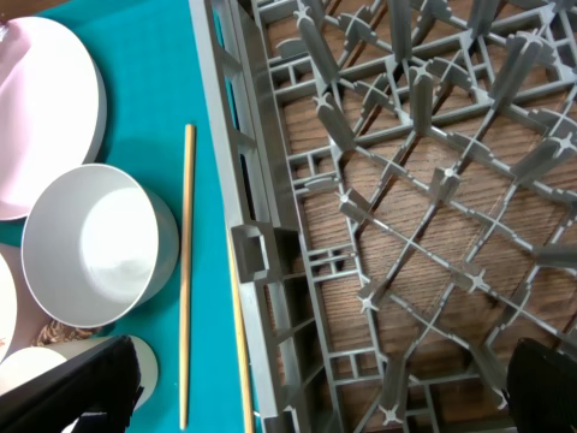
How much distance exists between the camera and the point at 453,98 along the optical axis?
0.272m

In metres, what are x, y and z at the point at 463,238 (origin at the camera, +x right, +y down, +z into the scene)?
(0.123, 0.016, 0.264)

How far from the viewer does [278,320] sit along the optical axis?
23.2 cm

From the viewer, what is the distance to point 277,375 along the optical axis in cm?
20.1

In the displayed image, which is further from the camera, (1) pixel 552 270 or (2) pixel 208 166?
(2) pixel 208 166

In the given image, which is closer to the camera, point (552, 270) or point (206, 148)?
point (552, 270)

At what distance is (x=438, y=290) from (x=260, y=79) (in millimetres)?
196

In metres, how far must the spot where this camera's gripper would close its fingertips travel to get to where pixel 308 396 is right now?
0.174

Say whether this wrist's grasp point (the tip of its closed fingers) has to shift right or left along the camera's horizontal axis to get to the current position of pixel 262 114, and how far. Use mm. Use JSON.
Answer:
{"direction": "left", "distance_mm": 25}

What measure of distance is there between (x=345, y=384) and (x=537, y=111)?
0.221 meters

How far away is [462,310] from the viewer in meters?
0.259

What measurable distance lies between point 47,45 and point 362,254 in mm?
345

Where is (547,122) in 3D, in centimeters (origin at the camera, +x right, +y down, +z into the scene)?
(16.7, -6.1, 23.7)

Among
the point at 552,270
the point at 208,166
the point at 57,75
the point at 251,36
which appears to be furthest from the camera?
the point at 57,75

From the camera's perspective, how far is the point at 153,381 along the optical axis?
0.320m

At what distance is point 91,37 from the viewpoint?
37.8cm

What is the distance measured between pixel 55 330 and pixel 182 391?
0.114 metres

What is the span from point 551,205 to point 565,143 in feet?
0.321

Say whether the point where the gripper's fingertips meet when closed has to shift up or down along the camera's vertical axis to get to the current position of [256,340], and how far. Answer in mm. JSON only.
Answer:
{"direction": "down", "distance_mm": 29}

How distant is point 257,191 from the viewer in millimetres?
246

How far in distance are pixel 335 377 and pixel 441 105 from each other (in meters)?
0.209

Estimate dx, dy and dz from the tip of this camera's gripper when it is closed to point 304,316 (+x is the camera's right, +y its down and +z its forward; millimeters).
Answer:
(4, 38, 186)

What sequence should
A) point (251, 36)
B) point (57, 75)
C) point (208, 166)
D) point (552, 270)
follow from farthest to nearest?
point (57, 75), point (208, 166), point (251, 36), point (552, 270)

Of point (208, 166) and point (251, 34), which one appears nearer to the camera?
point (251, 34)

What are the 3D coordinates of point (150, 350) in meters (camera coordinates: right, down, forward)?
(-0.111, 0.109, 0.328)

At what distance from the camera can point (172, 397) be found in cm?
31.9

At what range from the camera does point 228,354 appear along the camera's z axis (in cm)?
30.6
